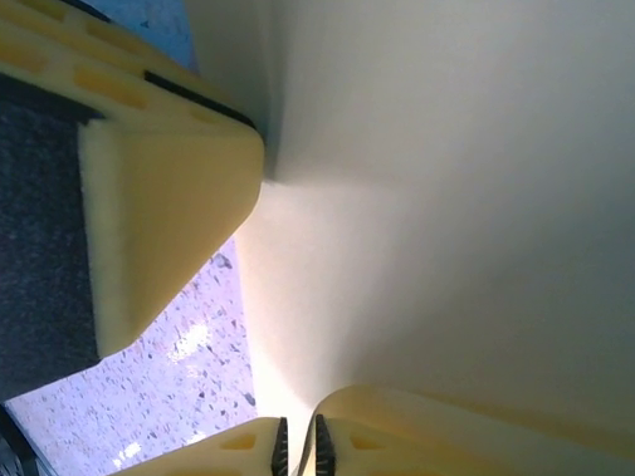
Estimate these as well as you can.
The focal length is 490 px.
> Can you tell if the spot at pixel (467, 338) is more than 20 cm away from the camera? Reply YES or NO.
NO
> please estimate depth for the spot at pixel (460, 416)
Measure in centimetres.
8.0 cm
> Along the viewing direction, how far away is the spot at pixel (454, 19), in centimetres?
6.4 cm
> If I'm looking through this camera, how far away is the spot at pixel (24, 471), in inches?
12.7 in
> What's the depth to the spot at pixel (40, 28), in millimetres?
71 mm
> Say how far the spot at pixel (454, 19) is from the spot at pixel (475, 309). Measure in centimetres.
4.0 cm
